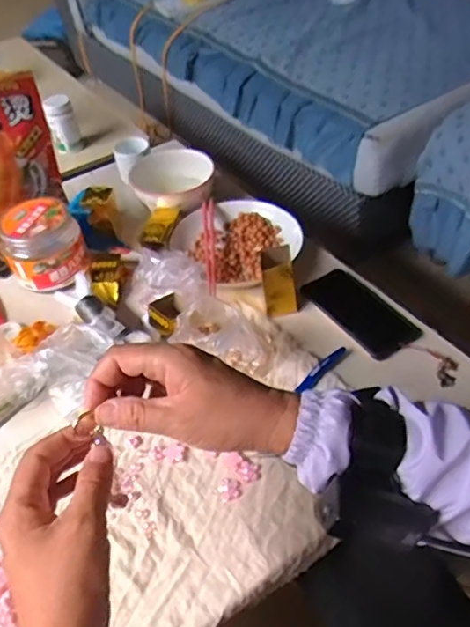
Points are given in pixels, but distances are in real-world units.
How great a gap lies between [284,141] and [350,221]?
265 millimetres

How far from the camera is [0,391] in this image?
0.64 meters

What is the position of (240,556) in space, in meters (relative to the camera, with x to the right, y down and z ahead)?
(0.006, 0.237, 0.517)

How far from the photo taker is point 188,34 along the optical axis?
165.2cm

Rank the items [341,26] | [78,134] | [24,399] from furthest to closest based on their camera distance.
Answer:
[341,26]
[78,134]
[24,399]

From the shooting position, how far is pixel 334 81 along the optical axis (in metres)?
1.31

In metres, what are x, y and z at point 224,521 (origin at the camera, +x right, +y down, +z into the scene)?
(-0.010, 0.211, 0.540)

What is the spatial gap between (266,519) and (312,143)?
1012mm

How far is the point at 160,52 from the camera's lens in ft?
5.63

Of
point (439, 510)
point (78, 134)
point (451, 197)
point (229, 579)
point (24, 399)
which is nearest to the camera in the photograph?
point (439, 510)

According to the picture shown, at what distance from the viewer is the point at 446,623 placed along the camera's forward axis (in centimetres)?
50.6

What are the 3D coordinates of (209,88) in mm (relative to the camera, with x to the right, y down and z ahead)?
(-70, -635, 1543)

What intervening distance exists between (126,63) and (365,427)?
1.92 m

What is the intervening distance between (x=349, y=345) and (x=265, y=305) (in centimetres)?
12.9

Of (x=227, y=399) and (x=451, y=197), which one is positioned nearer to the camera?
(x=227, y=399)

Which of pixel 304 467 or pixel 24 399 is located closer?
pixel 304 467

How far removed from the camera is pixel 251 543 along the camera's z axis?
52.4 cm

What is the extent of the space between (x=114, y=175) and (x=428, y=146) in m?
0.73

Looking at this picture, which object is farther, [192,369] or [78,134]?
[78,134]

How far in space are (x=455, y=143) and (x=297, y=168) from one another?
1.288 feet

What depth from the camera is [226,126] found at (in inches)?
63.50

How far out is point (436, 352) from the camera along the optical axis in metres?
0.69

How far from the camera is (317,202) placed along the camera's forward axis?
4.739 ft
